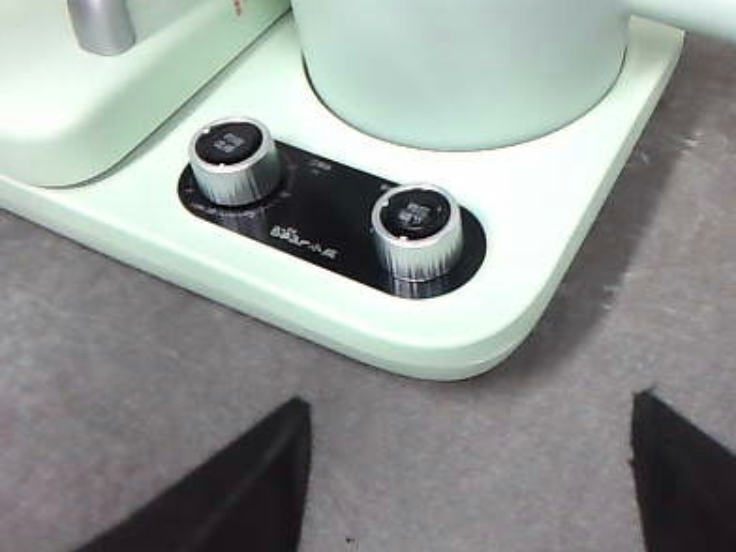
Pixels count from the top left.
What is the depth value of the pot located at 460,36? 12.1 in
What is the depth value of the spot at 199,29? 15.0 in
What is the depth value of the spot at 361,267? 12.6 in
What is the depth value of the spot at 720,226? 15.0 in
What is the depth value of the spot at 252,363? 14.5 in
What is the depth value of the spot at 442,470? 12.9 in
